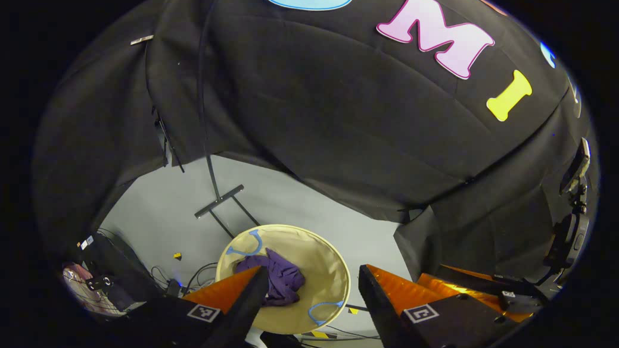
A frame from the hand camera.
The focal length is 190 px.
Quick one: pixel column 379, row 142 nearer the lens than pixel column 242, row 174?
yes
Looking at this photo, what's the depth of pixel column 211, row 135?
0.854 meters
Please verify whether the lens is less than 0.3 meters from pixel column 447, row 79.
no
